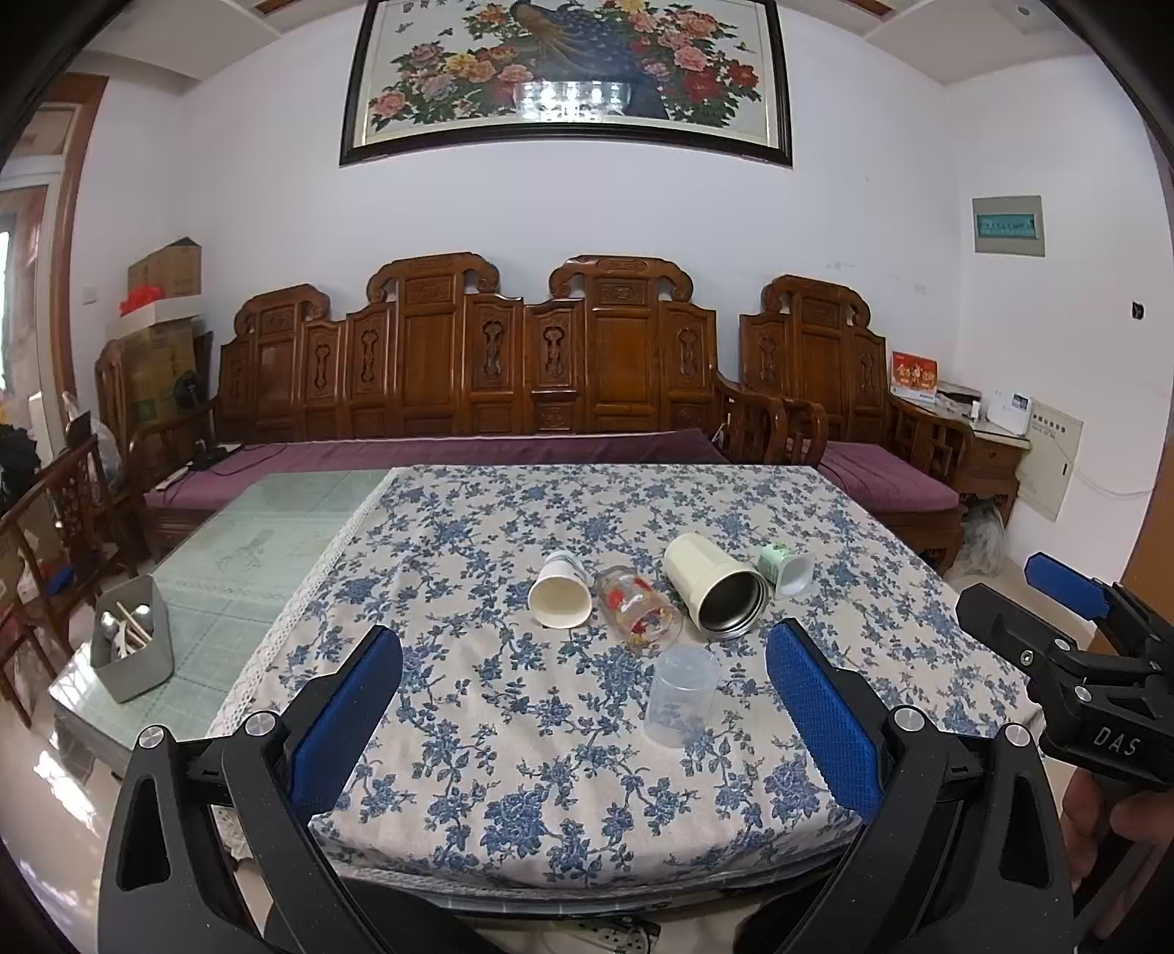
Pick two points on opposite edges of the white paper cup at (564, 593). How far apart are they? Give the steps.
True span ≈ 7.1 cm
Edge pixels: (536, 578), (592, 608)
Span in the image = √((592 - 536)² + (608 - 578)²) = 64 px
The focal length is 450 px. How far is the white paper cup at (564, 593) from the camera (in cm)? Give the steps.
Depth = focal length × true span / span in the image = 450 × 7.1 / 64 = 49.9 cm
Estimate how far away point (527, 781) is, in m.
0.320
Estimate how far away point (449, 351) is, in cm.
152.5
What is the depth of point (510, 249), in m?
1.457
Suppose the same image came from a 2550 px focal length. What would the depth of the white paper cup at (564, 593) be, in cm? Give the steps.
Depth = focal length × true span / span in the image = 2550 × 7.1 / 64 = 282.9 cm
